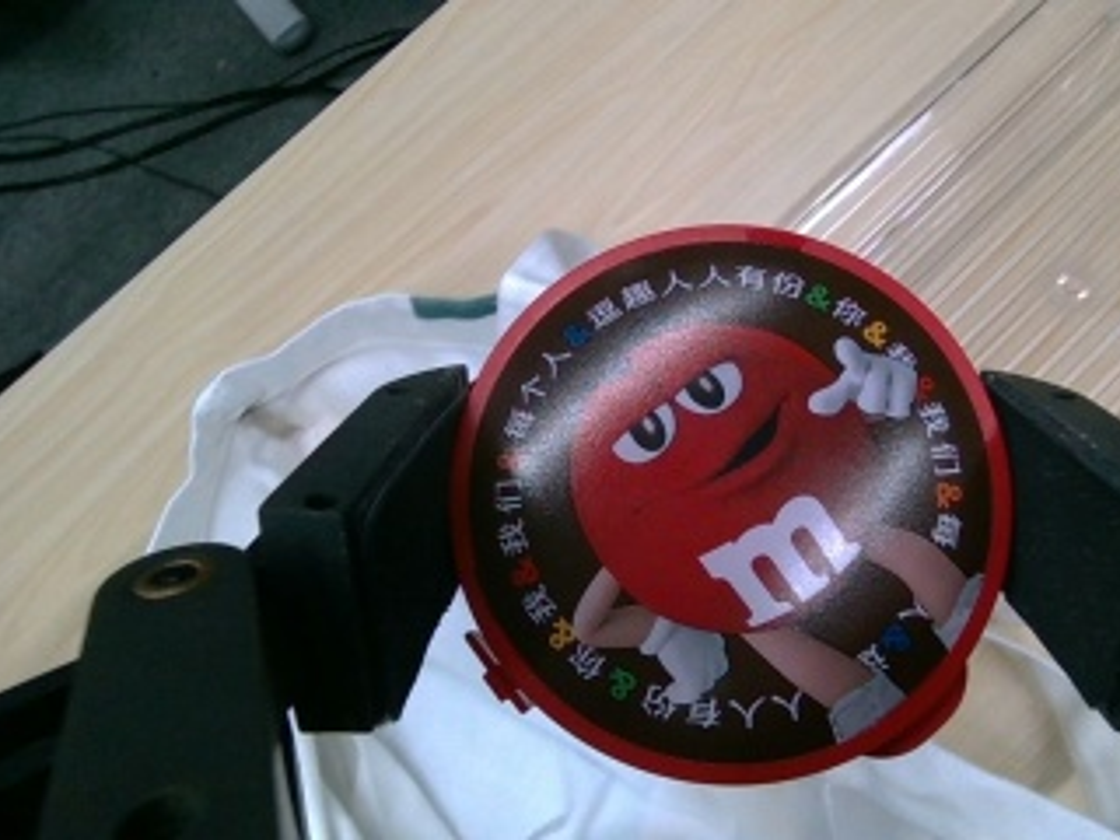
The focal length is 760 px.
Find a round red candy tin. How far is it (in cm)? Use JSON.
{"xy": [729, 477], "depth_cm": 8.5}
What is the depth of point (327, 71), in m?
1.212
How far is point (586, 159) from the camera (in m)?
0.371
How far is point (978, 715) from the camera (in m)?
0.288
